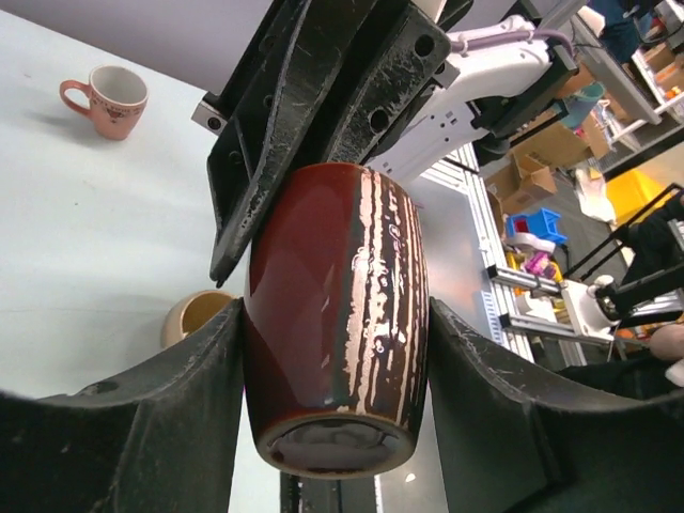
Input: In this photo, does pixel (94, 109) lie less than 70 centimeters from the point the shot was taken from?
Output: Yes
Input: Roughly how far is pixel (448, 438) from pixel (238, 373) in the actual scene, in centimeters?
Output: About 6.4 centimeters
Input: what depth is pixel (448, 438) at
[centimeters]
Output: About 11.8 centimeters
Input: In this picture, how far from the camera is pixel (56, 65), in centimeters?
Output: About 60.0 centimeters
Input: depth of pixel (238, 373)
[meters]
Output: About 0.125 meters
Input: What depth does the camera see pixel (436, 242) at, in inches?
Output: About 36.5 inches
